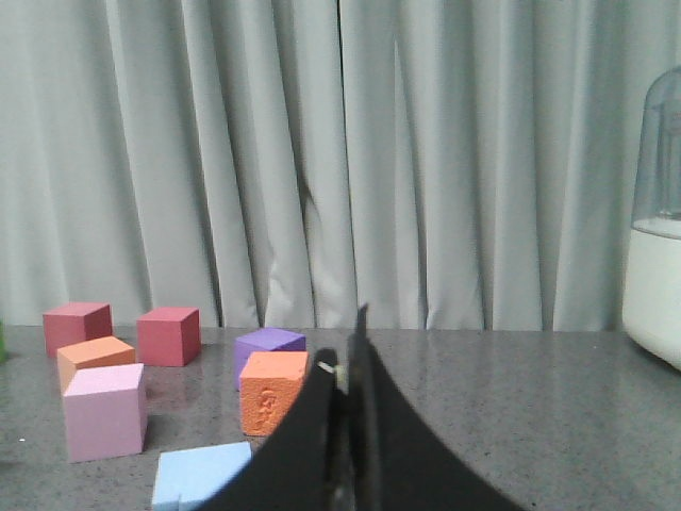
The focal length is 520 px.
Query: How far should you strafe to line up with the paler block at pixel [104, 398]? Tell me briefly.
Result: I'd say 20.5 centimeters left.
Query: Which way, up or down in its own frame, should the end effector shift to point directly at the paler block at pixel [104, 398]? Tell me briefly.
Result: Move the gripper down.
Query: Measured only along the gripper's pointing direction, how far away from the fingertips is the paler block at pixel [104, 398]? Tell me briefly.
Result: Approx. 28.0 centimeters.
